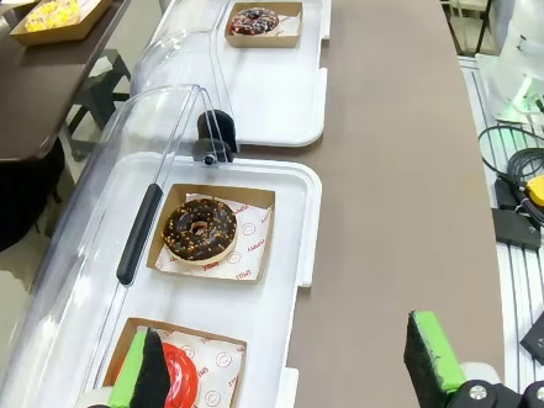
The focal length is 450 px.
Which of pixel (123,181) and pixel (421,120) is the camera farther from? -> pixel (421,120)
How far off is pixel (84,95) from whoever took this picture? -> around 156.8 centimetres
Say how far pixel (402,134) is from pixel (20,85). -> around 55.9 centimetres
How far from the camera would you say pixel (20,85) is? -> around 51.0 centimetres
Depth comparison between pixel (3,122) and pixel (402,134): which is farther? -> pixel (402,134)
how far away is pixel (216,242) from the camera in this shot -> around 54.0 centimetres
